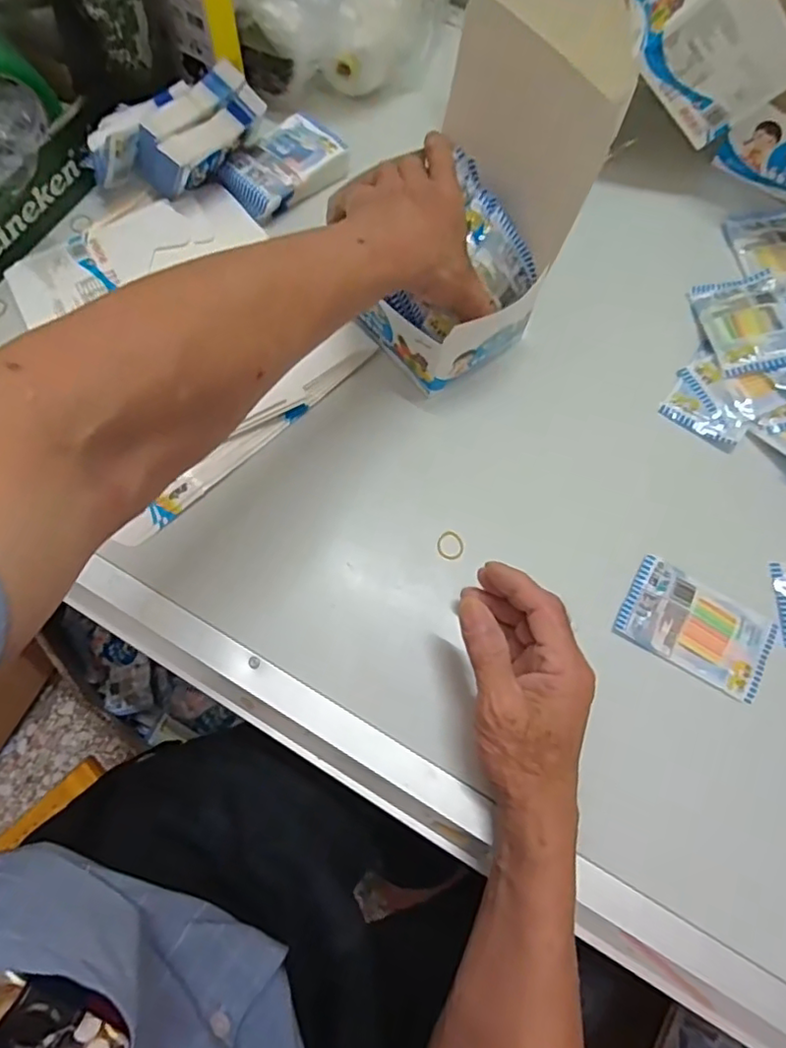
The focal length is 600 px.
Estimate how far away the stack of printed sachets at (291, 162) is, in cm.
54.3
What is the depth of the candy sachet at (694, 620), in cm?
41.4
